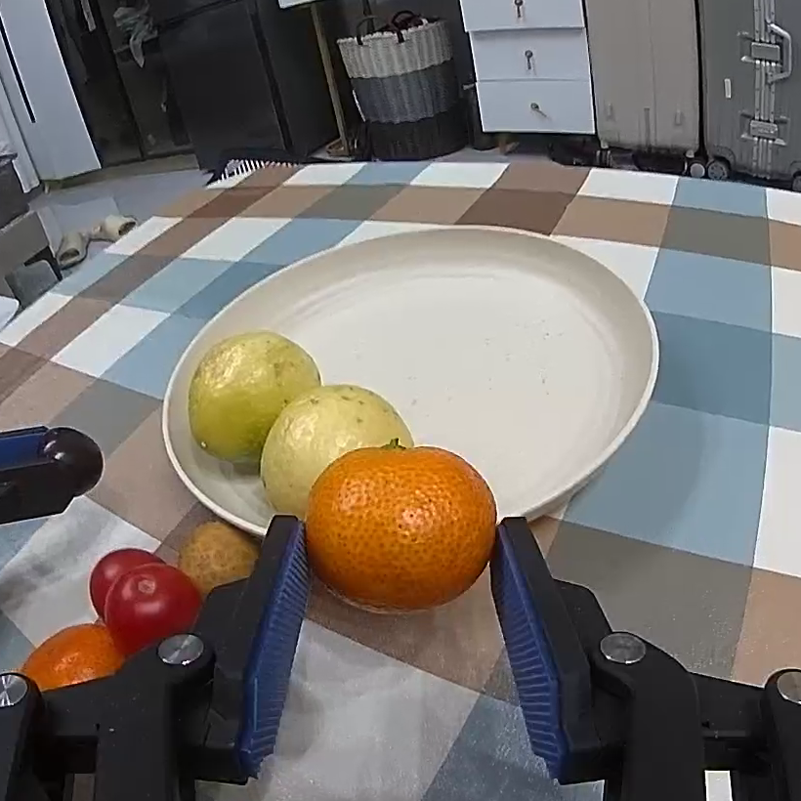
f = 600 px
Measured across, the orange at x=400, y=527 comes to 0.036 m.
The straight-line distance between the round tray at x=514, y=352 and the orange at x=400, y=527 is 0.159 m.
